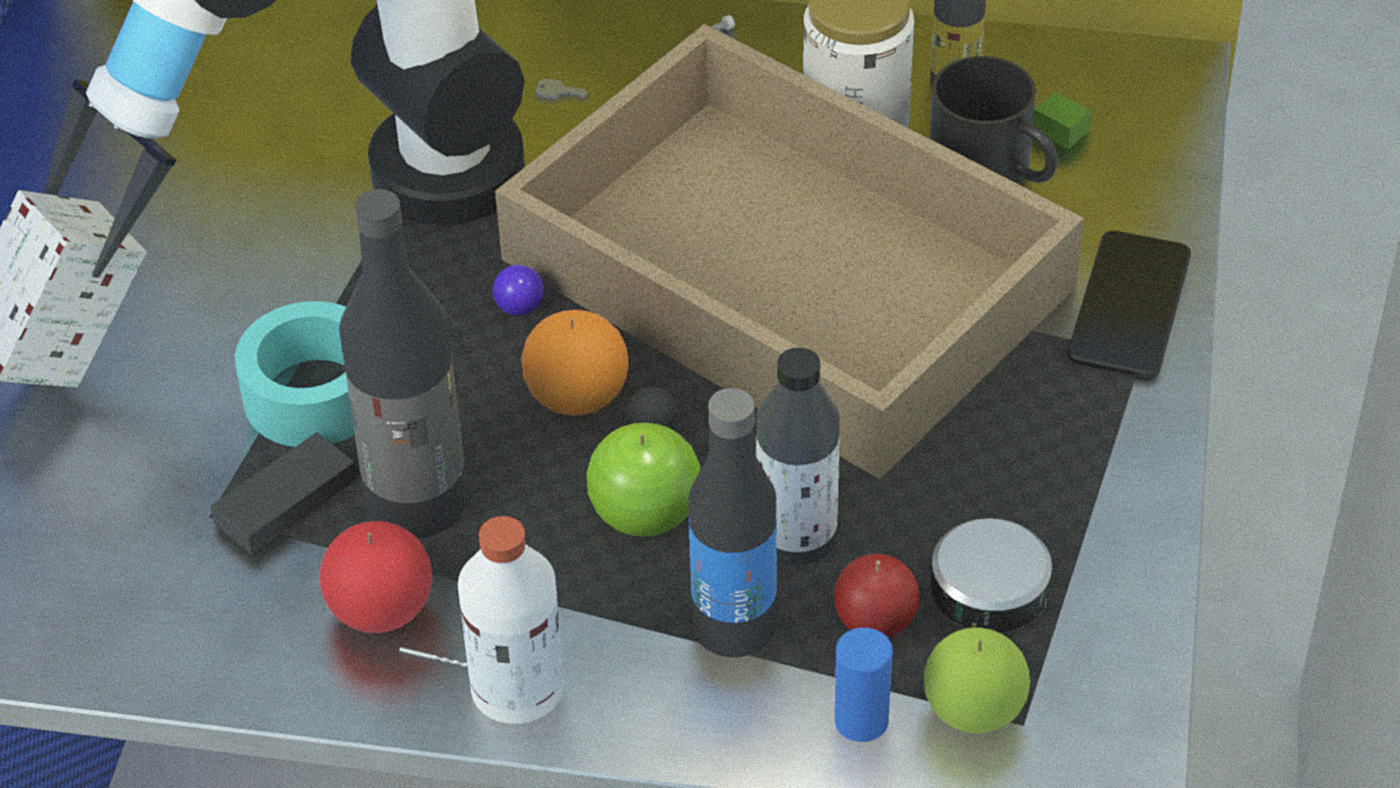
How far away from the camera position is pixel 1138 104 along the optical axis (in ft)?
8.002

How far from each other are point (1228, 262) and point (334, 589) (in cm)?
183.5

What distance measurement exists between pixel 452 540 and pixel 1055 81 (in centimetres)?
70.1

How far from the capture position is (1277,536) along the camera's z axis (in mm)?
3281

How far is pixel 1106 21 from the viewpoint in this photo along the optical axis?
2.592 metres

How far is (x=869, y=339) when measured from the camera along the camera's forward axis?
2250 mm

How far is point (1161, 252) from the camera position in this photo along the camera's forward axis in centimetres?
230.4

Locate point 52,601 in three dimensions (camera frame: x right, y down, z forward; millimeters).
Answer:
(-469, 150, 2088)

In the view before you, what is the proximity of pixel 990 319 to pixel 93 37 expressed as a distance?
33.98 inches

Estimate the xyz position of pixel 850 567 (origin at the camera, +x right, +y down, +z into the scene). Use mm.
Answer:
(106, 122, 2034)

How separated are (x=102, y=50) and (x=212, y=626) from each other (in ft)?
2.176

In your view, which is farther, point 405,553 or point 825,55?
point 825,55

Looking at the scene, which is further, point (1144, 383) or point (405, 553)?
point (1144, 383)

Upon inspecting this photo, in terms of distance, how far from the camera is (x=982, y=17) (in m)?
2.402

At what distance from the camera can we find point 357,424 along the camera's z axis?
2.057 m

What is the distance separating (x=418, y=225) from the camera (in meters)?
2.352

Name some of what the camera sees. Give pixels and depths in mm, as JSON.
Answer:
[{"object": "ball", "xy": [653, 408], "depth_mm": 2158}]

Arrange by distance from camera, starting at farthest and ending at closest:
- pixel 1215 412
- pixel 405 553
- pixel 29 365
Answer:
1. pixel 1215 412
2. pixel 29 365
3. pixel 405 553
